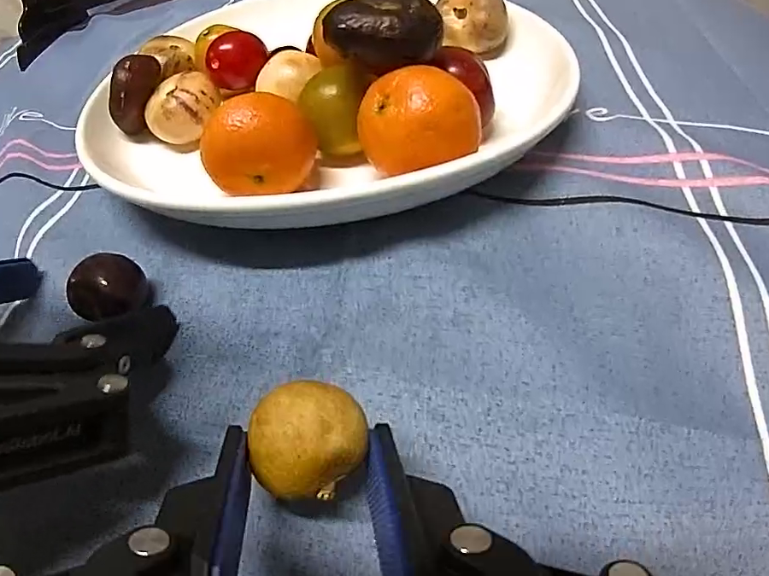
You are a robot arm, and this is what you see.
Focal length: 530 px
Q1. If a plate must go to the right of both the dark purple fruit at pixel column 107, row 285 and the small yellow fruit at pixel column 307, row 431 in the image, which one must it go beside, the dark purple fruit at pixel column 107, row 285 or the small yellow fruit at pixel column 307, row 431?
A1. the small yellow fruit

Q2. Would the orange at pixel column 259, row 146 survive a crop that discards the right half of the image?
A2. yes

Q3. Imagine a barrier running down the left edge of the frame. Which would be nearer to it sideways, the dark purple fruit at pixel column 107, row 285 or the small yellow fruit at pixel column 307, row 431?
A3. the dark purple fruit

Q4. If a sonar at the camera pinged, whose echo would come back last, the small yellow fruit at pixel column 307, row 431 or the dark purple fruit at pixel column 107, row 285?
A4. the dark purple fruit

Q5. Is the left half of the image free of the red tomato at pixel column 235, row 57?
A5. no

